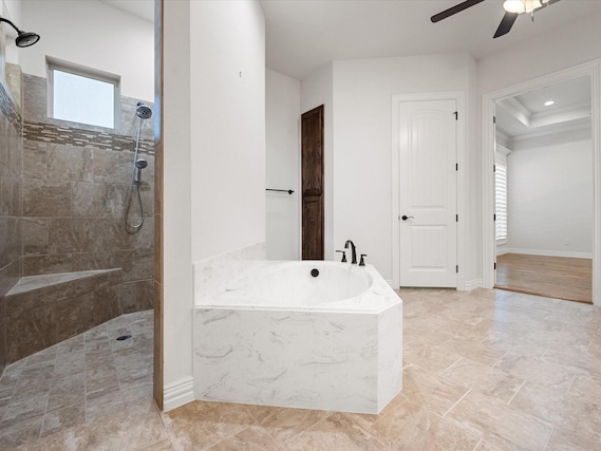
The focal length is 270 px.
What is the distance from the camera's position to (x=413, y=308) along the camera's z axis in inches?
99.9

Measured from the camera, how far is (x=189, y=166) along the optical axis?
127 centimetres

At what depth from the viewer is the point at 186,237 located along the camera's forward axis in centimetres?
126

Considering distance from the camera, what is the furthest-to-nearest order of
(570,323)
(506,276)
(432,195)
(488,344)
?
1. (506,276)
2. (432,195)
3. (570,323)
4. (488,344)

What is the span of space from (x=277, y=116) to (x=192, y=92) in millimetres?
2516

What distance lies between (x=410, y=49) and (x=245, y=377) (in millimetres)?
3585

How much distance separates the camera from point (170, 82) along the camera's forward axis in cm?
122

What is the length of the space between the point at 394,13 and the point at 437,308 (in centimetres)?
280

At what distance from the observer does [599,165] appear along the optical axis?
247cm

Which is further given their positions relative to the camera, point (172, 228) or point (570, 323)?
point (570, 323)

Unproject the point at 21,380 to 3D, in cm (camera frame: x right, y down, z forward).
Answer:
(-147, 82, 145)

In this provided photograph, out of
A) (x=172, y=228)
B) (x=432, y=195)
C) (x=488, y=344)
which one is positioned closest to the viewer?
(x=172, y=228)

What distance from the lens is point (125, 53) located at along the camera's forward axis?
2560 mm

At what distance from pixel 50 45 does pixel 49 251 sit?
167cm

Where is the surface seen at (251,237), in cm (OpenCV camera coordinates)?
(-38, 9, 215)

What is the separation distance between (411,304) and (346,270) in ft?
3.27

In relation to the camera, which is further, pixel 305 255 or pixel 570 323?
pixel 305 255

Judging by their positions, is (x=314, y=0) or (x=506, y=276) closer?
(x=314, y=0)

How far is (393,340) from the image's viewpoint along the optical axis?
129 centimetres

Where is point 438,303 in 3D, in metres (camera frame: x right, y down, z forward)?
(1.37, 0.78, 2.68)

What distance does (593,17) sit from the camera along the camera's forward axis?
250 centimetres

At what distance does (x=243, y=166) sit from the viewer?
1970mm

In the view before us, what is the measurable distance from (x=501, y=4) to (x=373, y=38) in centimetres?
112
